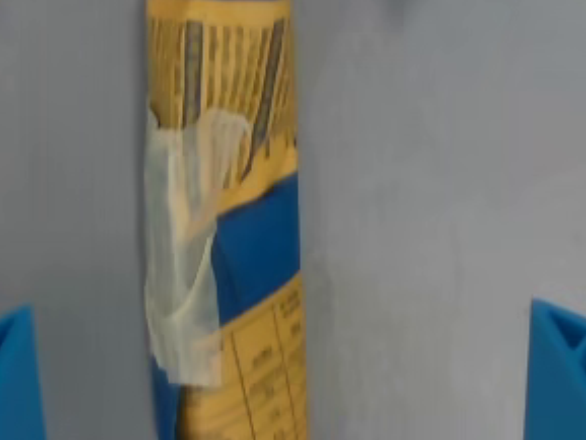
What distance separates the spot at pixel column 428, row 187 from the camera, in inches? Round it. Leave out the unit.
11
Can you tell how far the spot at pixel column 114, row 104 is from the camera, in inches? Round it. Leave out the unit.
11
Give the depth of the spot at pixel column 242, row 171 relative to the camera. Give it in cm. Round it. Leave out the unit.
26
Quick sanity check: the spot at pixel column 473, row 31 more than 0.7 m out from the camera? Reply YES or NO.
NO
